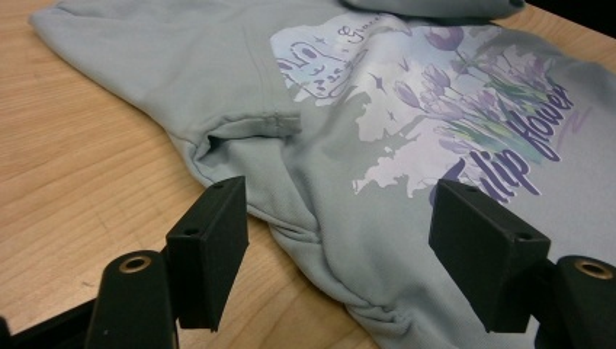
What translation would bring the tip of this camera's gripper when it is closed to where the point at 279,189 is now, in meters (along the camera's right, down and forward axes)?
(-0.022, -0.001, 0.023)

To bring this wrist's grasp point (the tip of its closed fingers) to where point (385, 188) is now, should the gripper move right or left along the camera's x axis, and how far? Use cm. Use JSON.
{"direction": "right", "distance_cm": 2.9}

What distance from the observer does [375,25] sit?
28.6cm

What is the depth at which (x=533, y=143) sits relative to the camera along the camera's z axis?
7.87 inches

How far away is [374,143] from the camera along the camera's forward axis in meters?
0.173

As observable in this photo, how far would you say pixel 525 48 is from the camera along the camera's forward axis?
276mm

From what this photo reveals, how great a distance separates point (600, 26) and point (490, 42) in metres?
0.275

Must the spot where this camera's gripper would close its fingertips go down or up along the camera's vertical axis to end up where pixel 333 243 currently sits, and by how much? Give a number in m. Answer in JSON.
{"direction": "down", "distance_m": 0.018}

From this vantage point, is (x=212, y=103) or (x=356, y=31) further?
(x=356, y=31)

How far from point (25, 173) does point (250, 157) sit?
102 mm

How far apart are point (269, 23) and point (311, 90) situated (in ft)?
0.322

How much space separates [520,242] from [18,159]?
199 mm

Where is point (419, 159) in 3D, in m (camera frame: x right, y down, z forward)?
(0.062, -0.009, 0.176)

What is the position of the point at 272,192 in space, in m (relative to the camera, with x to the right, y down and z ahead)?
(-0.015, 0.008, 0.137)

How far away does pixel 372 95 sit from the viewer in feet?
0.606

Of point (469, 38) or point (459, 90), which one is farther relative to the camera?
point (469, 38)

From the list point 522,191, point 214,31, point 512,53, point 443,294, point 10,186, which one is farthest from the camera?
point 512,53

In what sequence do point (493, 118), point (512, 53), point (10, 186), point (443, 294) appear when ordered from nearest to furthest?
point (443, 294) < point (10, 186) < point (493, 118) < point (512, 53)

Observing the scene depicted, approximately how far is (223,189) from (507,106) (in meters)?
0.222

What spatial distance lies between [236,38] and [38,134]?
0.138m

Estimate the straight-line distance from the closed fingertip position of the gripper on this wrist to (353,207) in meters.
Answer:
0.028

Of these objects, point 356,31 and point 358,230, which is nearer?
point 358,230

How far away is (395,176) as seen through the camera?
0.163m

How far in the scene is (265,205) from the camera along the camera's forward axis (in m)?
0.134

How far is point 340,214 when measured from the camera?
0.425 feet

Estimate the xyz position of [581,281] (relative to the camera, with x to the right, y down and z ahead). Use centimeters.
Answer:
(5.1, 2.0, 5.8)

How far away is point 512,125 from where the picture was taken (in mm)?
209
